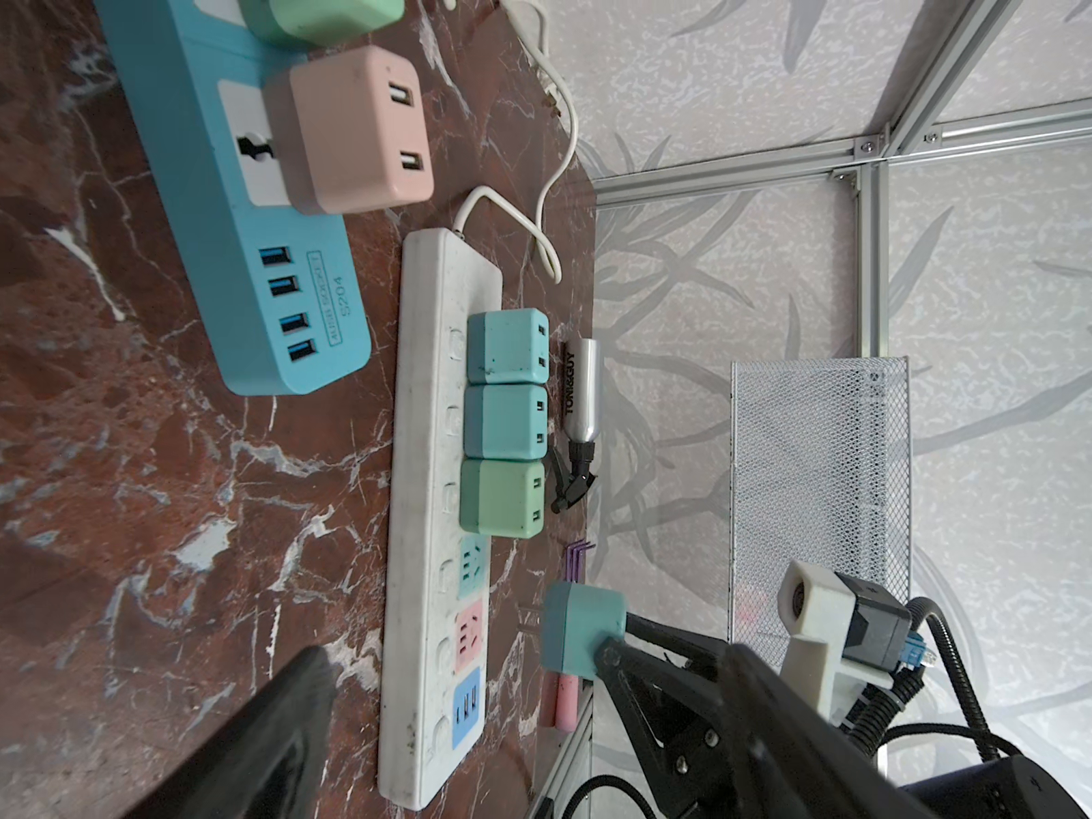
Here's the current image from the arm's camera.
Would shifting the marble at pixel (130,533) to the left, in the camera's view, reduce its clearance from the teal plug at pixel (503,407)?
no
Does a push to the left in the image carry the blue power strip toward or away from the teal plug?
away from
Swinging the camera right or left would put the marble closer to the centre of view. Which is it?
left
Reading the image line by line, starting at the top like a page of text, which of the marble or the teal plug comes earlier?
the teal plug
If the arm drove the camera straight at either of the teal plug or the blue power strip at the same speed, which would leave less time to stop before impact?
the blue power strip
